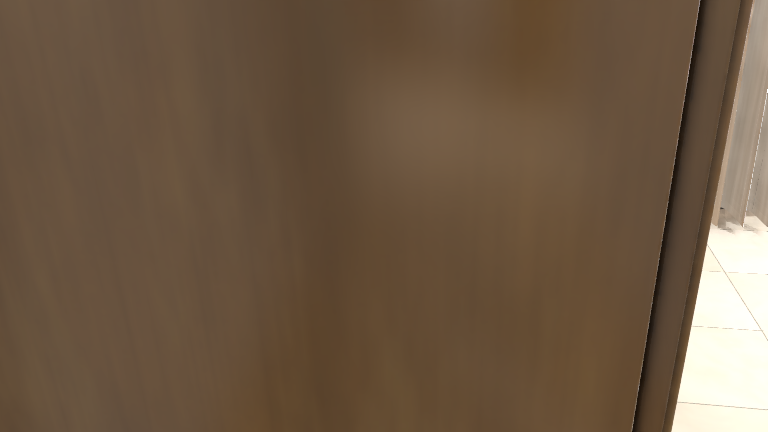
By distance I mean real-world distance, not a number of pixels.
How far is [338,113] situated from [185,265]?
102mm

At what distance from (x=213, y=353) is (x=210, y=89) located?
127mm

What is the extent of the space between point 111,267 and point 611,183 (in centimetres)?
21.9

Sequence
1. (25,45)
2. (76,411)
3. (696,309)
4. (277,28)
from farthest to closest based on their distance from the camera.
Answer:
(696,309), (76,411), (25,45), (277,28)

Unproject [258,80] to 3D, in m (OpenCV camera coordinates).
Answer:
(-0.048, -0.052, 0.247)

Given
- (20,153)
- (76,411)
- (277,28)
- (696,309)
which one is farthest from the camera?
(696,309)

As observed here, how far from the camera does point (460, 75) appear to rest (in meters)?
0.233

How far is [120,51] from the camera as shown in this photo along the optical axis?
25.2 centimetres

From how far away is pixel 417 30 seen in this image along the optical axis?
229 millimetres

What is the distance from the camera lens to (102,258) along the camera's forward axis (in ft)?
0.964

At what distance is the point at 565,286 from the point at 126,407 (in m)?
0.226

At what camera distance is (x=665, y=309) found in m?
0.264

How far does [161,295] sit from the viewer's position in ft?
0.973

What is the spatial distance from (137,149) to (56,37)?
0.171ft

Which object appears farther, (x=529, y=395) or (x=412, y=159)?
(x=529, y=395)

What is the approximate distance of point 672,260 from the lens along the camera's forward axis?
0.838 ft

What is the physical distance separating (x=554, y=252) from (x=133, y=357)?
20.6 cm

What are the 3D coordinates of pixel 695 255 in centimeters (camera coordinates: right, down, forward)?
(12.2, 1.5, 25.4)

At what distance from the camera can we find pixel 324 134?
251 mm

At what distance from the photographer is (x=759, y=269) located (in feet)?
6.682

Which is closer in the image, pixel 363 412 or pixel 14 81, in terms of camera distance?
pixel 14 81

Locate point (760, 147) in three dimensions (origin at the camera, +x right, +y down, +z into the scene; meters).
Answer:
(1.292, -0.235, 2.218)
